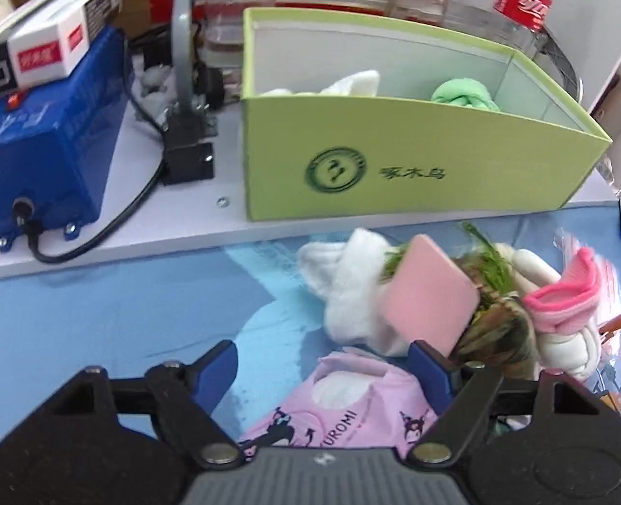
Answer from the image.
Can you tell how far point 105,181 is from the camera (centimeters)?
22.7 cm
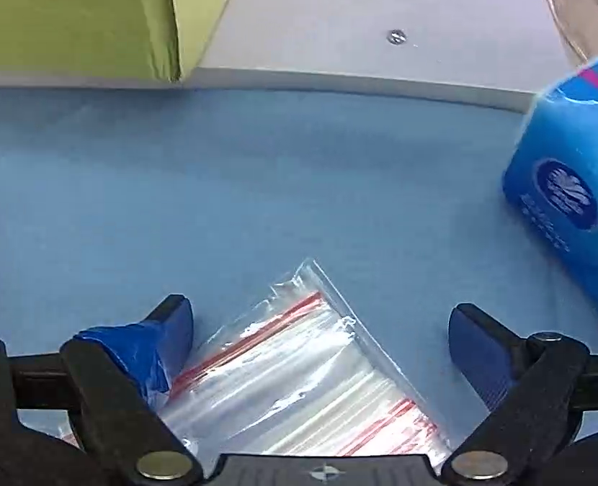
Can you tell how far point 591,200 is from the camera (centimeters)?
13.4 cm
